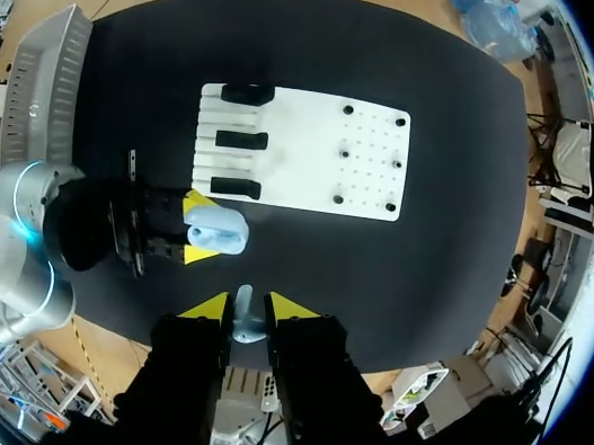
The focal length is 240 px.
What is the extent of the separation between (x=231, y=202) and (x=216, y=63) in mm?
201

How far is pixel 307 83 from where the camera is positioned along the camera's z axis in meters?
0.28

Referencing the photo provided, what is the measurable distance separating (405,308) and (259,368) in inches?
11.41

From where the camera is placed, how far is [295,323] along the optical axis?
0.287 ft

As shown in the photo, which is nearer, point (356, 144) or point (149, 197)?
point (149, 197)

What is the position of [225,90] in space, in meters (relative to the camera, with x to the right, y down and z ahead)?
(-0.081, -0.161, 0.248)

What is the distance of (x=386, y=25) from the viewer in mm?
261

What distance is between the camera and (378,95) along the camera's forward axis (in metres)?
0.29

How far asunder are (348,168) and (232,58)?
222 mm

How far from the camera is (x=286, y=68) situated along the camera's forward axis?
27.4cm

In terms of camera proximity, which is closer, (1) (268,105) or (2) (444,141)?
(1) (268,105)

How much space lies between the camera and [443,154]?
0.32m

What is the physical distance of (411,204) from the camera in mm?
332

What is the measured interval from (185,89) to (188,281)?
291 mm

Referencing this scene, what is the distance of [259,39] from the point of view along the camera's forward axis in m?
0.26

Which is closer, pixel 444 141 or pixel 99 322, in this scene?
pixel 444 141

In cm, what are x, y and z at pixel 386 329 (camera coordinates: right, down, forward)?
(16.9, 19.5, 38.7)

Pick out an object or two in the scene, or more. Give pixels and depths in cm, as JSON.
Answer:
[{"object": "earbud", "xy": [242, 313], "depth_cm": 10.0}]
